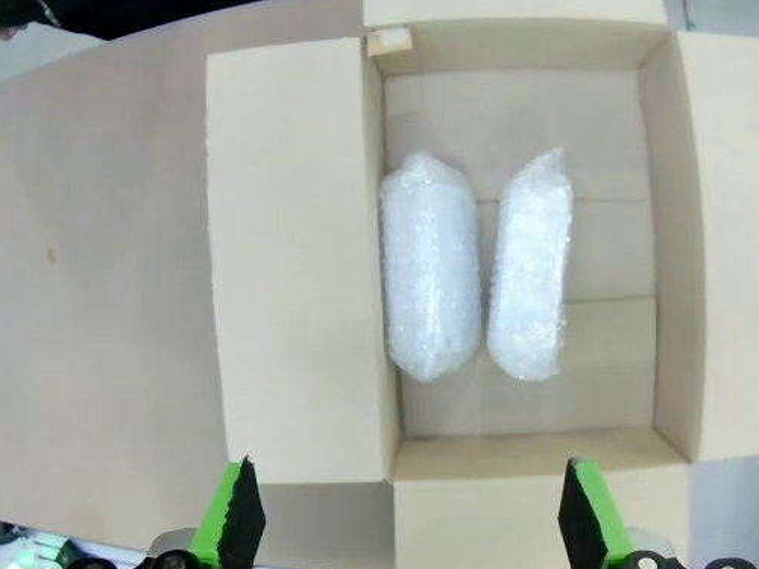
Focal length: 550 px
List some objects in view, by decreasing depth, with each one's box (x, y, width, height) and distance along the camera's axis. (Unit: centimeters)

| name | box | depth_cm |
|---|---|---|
| bubble wrapped package | [380, 153, 101, 228] | 41.3 |
| bubble wrapped package | [487, 150, 85, 231] | 41.0 |

